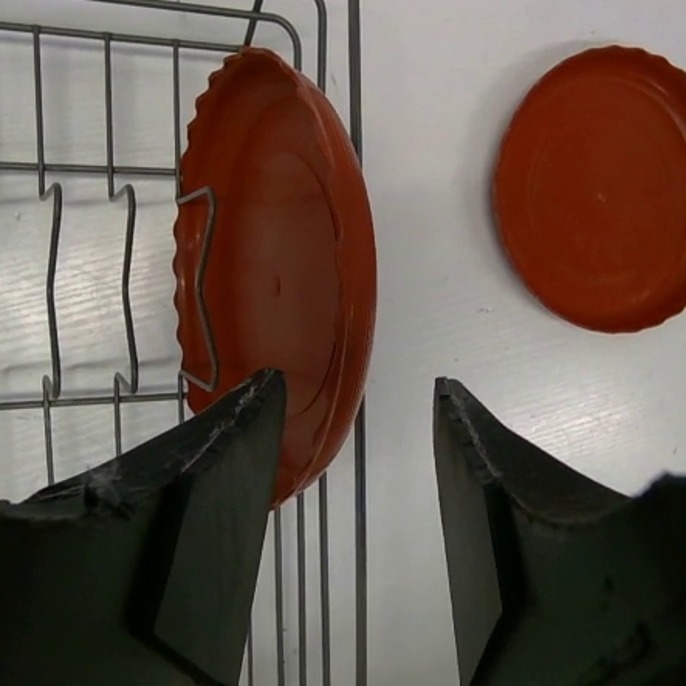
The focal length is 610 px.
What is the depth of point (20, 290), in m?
0.292
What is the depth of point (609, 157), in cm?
38.3
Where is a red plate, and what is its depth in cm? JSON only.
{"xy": [615, 189], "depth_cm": 38.6}
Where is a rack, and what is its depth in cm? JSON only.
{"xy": [126, 392], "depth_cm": 30.9}
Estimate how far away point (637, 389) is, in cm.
40.4
